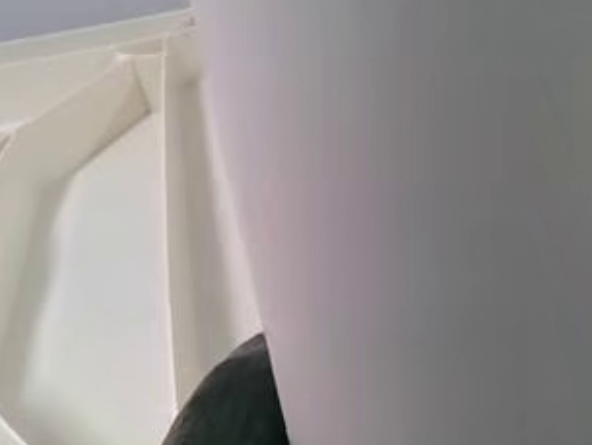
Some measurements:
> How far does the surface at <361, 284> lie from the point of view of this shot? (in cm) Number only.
5
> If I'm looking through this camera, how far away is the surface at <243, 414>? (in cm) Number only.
7
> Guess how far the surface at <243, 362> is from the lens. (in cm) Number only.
7
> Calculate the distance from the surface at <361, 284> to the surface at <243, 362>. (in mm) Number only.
23
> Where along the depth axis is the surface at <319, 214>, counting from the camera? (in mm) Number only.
54
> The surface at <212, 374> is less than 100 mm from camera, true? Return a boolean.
True
